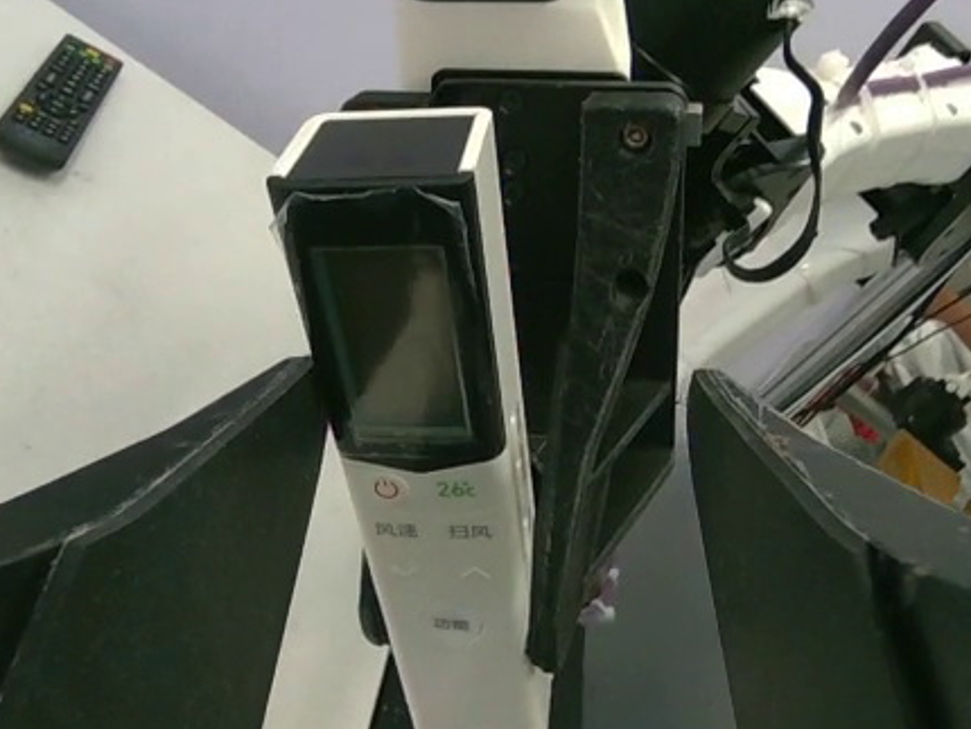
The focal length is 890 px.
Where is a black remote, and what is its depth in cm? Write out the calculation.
Pixel: (44, 127)
Edges: (28, 84), (88, 124)
Apparent size = √((88 - 28)² + (124 - 84)²) = 72 px
Actual size ≈ 4.7 cm
Distance = focal length × actual size / apparent size = 890 × 4.7 / 72 = 58.1 cm
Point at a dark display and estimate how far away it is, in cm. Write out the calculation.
Pixel: (385, 296)
Edges: (335, 350), (456, 334)
Apparent size = √((456 - 335)² + (350 - 334)²) = 122 px
Actual size ≈ 1.9 cm
Distance = focal length × actual size / apparent size = 890 × 1.9 / 122 = 13.9 cm
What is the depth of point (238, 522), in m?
0.108
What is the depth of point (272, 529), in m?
0.122
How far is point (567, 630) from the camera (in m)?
0.183
